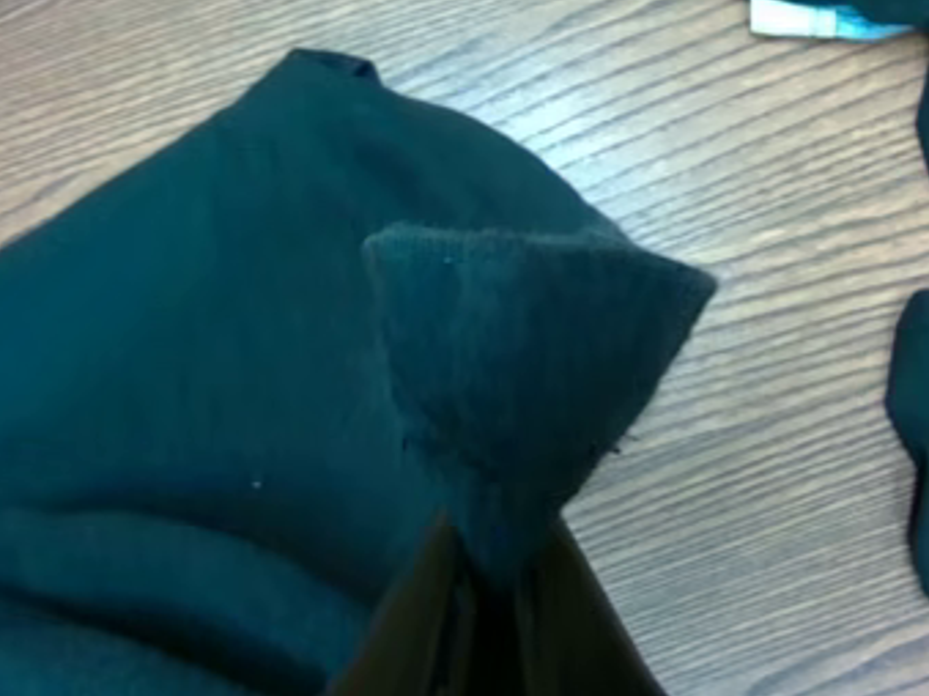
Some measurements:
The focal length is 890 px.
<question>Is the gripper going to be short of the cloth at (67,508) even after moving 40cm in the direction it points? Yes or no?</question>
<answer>no</answer>
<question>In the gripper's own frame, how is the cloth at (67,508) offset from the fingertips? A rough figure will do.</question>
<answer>Move 17cm to the left, 18cm down and 20cm forward.</answer>
